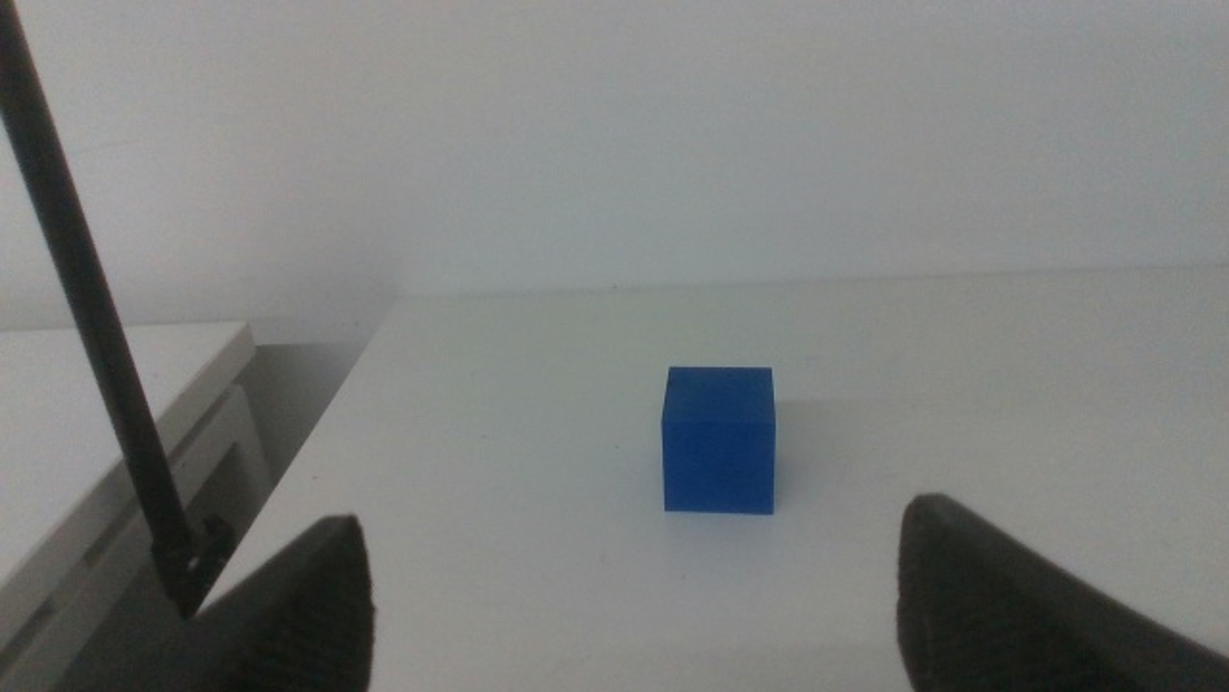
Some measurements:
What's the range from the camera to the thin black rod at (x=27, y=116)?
The thin black rod at (x=27, y=116) sits about 37.6 cm away.
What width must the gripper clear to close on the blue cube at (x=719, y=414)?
About 5.0 cm.
